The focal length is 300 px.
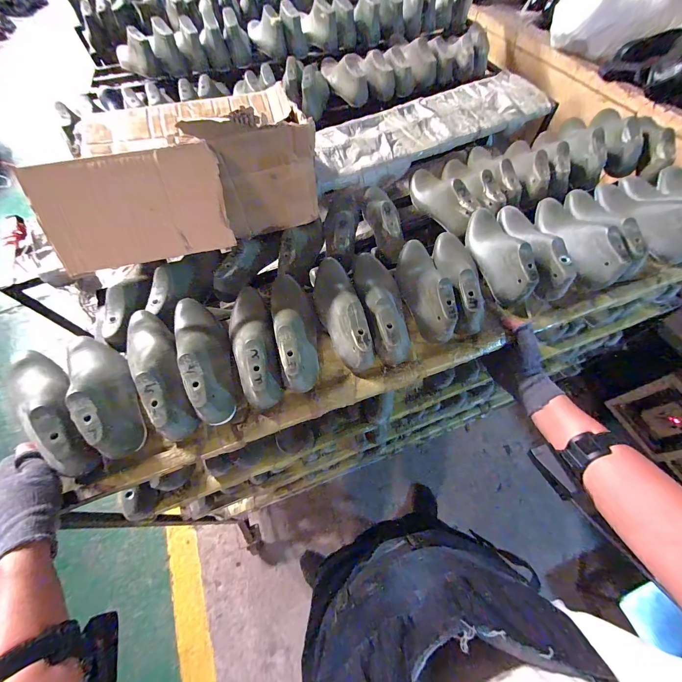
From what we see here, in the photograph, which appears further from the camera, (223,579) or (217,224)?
(223,579)

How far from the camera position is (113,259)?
479mm

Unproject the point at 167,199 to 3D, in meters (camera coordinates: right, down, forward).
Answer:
(-0.268, -0.219, 0.467)

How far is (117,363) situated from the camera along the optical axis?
1.569 ft

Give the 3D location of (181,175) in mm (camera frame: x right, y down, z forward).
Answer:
(-240, -248, 454)

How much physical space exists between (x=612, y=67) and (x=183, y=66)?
1441 mm

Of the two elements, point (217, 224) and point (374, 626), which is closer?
point (374, 626)

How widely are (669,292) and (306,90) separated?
3.732 ft

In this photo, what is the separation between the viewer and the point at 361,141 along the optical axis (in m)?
0.81

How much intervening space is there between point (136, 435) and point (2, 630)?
0.21 metres

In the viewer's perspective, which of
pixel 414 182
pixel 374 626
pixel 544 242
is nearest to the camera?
pixel 374 626

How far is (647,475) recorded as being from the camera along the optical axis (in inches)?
14.32

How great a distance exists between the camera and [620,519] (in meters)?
0.36

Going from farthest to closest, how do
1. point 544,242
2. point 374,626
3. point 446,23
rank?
point 446,23 > point 544,242 > point 374,626

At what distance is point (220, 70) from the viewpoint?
1029 millimetres

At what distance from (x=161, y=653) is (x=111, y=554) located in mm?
477

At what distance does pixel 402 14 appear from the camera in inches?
42.55

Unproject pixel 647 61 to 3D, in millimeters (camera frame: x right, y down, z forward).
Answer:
(1009, -920, 994)

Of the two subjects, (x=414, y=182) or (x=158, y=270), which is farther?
(x=414, y=182)

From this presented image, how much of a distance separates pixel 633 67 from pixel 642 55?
0.06 metres

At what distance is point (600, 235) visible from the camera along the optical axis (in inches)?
21.01

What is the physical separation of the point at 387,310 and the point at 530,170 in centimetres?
58.7

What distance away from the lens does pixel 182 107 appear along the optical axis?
0.64 metres
